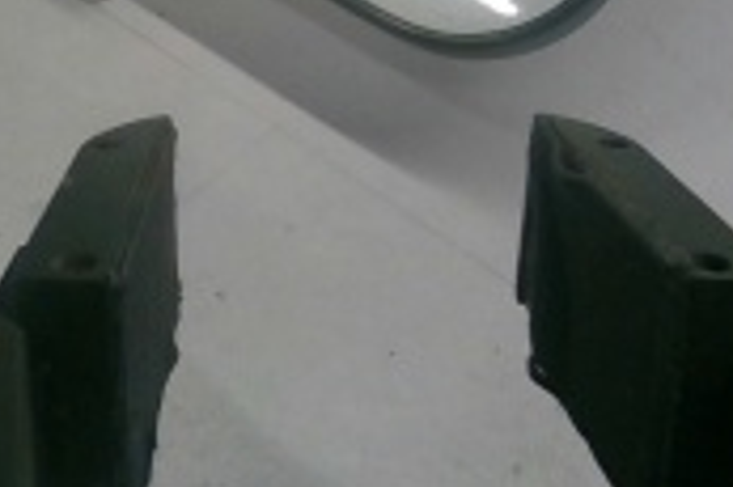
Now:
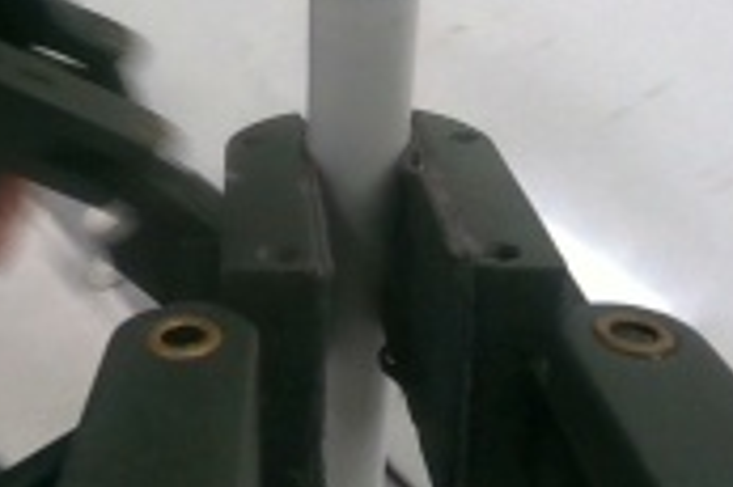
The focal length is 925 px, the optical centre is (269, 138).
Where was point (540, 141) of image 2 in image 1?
out of view
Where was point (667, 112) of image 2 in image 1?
out of view
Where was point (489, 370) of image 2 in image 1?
on the gripper
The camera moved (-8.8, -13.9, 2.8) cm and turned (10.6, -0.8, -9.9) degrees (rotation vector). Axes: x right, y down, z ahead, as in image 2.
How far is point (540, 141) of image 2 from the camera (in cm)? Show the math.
In image 1: out of view, so can't triangulate
Depth by eye ≈ 24.6 cm
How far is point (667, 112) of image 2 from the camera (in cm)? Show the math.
In image 1: out of view, so can't triangulate
Depth by eye ≈ 23.5 cm
